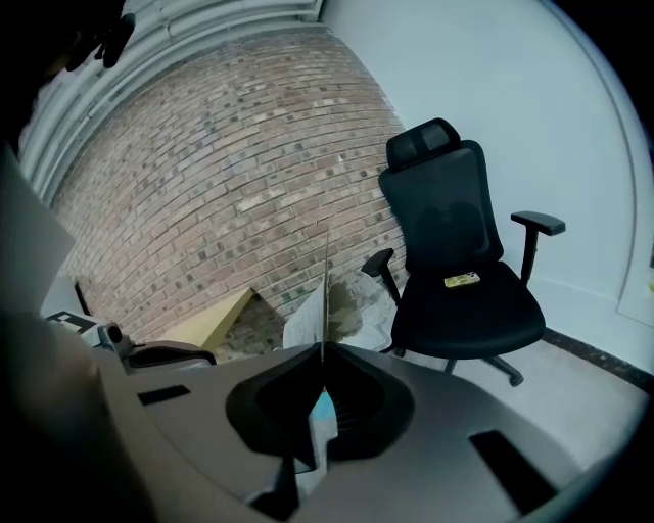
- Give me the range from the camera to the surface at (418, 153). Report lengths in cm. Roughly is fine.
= 58
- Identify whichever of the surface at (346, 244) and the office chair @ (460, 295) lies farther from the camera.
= surface at (346, 244)
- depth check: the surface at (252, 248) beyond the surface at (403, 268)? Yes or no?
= no
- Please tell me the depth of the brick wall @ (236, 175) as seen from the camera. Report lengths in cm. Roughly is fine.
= 59
